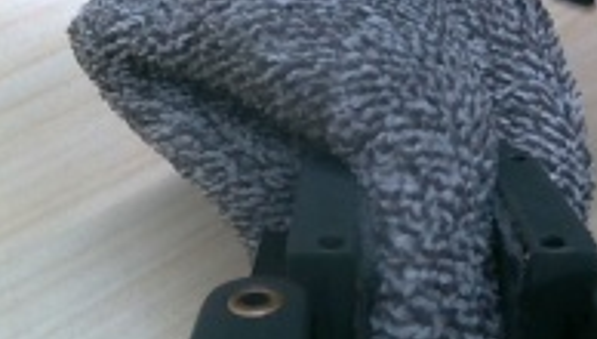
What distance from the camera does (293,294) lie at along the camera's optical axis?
6.9 cm

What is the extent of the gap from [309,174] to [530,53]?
4.0 centimetres

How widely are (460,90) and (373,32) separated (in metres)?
0.01

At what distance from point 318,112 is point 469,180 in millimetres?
22

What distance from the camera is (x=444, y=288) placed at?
77mm

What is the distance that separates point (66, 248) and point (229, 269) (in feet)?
0.14

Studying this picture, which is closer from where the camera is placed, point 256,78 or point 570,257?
point 570,257

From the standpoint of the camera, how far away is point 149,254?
179 millimetres

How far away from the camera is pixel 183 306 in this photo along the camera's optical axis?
0.566ft

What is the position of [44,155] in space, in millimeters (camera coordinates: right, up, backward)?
(-70, 4, -190)

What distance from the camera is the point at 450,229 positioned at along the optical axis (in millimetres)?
80

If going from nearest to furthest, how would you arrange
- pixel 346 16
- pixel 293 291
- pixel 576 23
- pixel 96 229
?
pixel 293 291 → pixel 346 16 → pixel 96 229 → pixel 576 23

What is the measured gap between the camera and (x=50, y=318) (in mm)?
168

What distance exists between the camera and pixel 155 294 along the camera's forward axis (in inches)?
6.83

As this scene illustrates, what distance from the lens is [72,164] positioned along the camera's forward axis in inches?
7.46

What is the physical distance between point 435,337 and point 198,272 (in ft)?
0.37

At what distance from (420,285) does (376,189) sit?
13 millimetres

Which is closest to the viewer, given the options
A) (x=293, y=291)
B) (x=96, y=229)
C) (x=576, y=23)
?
(x=293, y=291)

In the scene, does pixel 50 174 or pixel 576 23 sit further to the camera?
pixel 576 23

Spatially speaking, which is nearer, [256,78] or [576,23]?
[256,78]

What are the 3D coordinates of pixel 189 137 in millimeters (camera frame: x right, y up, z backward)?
(-17, 5, -104)

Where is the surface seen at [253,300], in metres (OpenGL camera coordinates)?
(-0.004, -0.014, -0.070)

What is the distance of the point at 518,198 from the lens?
0.268 ft
